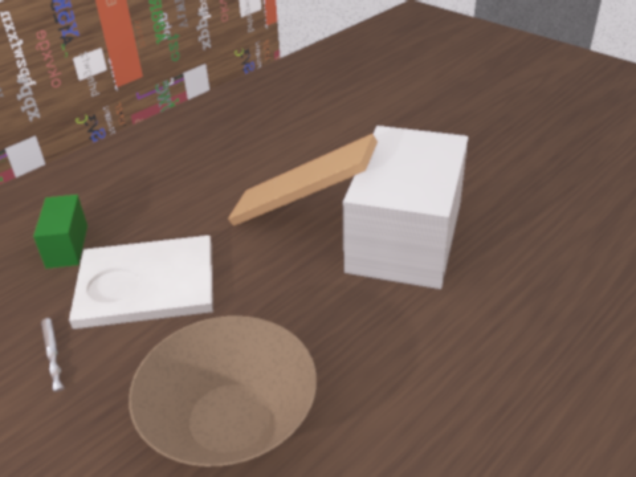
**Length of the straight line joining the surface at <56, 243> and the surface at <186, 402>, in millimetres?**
approx. 176 mm

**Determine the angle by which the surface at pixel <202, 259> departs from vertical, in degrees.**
approx. 89 deg

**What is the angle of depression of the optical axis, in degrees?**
approx. 39 deg

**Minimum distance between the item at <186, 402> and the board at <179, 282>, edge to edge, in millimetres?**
approx. 47 mm

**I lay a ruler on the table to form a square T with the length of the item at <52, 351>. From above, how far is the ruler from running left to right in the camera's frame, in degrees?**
approx. 23 deg

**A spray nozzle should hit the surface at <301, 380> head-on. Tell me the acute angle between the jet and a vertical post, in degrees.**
approx. 50 deg

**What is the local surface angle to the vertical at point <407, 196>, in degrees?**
approx. 90 deg

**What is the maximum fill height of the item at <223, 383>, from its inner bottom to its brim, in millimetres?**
approx. 31 mm

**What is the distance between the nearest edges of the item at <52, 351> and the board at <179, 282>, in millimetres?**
approx. 12 mm

